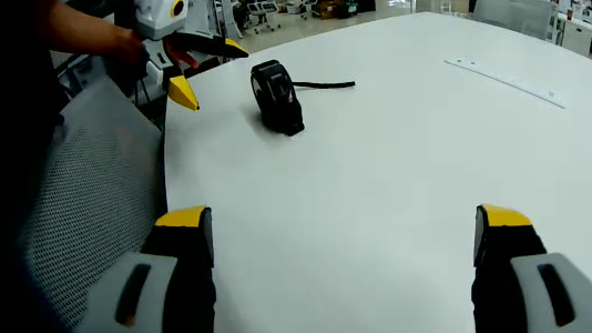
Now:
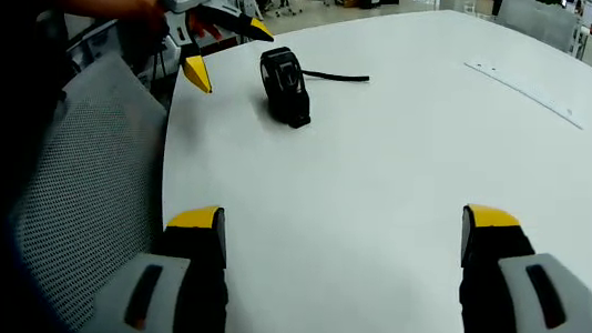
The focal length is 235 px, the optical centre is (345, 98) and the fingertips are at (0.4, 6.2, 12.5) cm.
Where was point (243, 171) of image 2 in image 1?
[243, 181]
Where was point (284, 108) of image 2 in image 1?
[277, 118]
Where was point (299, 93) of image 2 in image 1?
[291, 103]
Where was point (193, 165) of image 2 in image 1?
[194, 180]
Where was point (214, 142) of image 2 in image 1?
[212, 156]
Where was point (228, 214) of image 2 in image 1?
[218, 217]
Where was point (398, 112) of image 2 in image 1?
[386, 112]
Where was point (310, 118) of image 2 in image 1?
[303, 125]
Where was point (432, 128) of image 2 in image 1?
[421, 124]
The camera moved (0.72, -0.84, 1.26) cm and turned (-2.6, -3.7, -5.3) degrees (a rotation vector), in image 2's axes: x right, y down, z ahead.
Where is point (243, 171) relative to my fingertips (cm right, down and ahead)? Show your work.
Same point in image 1: (243, 181)
Lens distortion: too large to triangulate
Estimated depth: about 23.5 cm
Right of the camera: about -11.4 cm
Down from the camera: about 8.1 cm
From the fingertips = (right, down, depth) - fingertips = (-11.4, 8.1, 23.5) - (0.4, 6.2, 12.5) = (-11.8, 1.9, 11.0) cm
Between the fingers? no
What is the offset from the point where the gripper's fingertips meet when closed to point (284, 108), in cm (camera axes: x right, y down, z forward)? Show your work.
Same point in image 1: (277, 118)
Lens distortion: small
Without the rotation = (277, 118) rotated by (2.6, 3.7, 5.3) degrees = (292, 102)
Shift in x = 292 - 284 = 8 px, too small to triangulate
Estimated depth: about 30.0 cm
Right of the camera: about -8.1 cm
Down from the camera: about 1.2 cm
From the fingertips = (right, down, depth) - fingertips = (-8.1, 1.2, 30.0) - (0.4, 6.2, 12.5) = (-8.5, -5.0, 17.5) cm
Between the fingers? no
